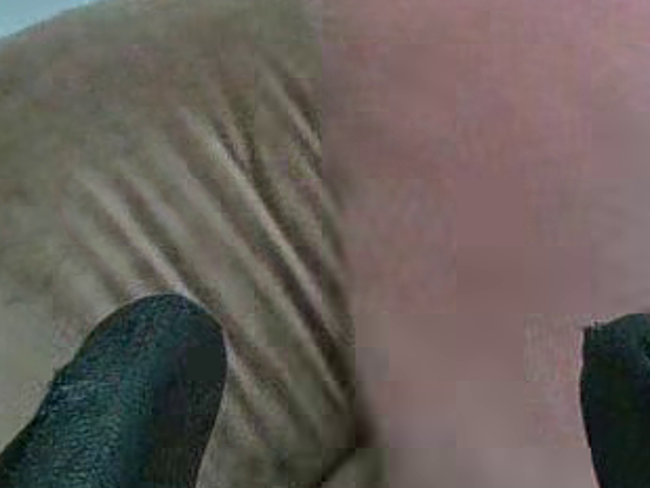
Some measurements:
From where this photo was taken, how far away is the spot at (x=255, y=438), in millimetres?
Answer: ~614mm
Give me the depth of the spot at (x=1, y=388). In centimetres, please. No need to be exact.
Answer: ~45cm
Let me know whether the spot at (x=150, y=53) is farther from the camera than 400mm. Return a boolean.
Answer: true
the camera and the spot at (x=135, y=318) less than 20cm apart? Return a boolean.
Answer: true
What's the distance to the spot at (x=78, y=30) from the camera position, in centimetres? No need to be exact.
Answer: ~64cm
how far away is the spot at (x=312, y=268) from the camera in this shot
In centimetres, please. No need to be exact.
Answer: ~66cm
